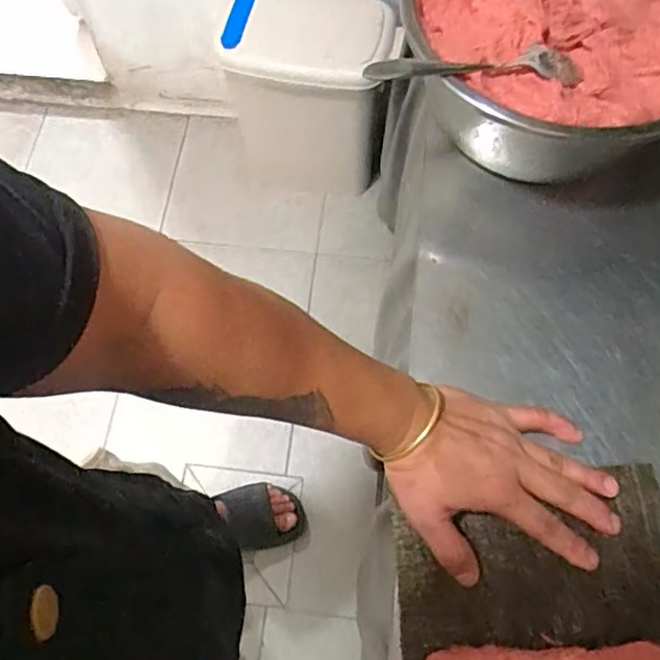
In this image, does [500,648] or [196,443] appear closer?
[500,648]

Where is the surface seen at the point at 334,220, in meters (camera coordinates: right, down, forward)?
(0.012, -0.280, 1.572)

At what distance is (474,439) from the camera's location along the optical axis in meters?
0.448

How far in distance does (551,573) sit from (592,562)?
31 mm

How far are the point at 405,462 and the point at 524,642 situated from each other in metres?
0.148

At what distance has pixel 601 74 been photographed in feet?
1.724

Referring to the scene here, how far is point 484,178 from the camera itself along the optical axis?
601 mm

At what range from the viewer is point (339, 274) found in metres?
1.523

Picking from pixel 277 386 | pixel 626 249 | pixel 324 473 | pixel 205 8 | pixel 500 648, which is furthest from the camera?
pixel 205 8

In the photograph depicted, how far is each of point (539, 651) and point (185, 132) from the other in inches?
62.04

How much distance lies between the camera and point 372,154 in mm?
1516

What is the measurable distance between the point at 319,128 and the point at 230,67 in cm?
38.0

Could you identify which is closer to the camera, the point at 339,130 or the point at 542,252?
the point at 542,252

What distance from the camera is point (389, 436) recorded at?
1.444ft

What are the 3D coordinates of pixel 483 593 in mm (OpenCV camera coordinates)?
(111, 190, 445)

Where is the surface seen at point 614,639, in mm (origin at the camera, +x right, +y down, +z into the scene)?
(197, 214, 426)

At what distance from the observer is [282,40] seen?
1.253 meters

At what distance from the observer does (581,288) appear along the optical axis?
1.819 feet

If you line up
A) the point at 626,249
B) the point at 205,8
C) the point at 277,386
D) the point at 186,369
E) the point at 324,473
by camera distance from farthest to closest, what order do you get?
the point at 205,8
the point at 324,473
the point at 626,249
the point at 277,386
the point at 186,369

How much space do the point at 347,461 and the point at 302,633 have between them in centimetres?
33.3

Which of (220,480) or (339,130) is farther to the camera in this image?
(339,130)

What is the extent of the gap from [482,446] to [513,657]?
14.3 centimetres

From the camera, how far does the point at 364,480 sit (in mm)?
1254
